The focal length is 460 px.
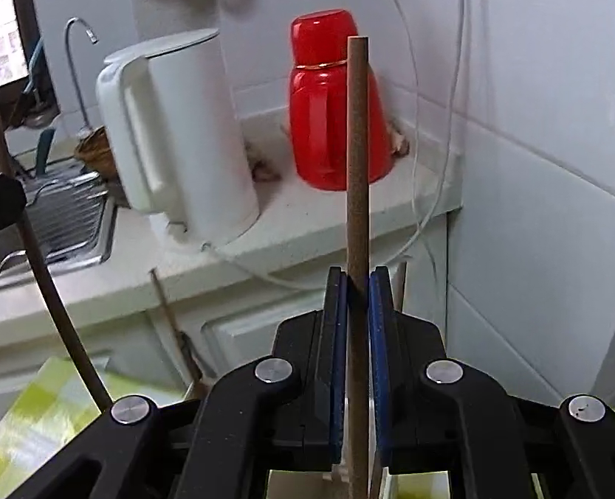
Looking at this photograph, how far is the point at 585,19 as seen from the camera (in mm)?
285

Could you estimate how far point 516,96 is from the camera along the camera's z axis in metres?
0.413

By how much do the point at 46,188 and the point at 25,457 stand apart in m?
0.570

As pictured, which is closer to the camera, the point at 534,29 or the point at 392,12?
the point at 534,29

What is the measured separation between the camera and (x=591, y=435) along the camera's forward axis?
6.1 centimetres

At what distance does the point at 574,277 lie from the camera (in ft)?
1.371

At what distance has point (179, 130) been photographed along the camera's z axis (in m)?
0.470

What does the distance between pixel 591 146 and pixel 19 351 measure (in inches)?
28.60

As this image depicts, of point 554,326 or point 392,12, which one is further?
point 392,12

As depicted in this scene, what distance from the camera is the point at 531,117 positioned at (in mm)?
402

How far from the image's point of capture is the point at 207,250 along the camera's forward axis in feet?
1.792

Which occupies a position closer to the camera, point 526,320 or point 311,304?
point 526,320

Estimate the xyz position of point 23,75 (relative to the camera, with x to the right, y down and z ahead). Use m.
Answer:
(-0.726, -0.393, 0.917)

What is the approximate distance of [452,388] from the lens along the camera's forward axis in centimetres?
7.7

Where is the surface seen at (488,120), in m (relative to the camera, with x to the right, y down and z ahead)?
(0.206, -0.144, 0.474)

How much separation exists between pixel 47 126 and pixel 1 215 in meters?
0.950

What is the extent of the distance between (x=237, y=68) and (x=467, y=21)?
18.65 inches
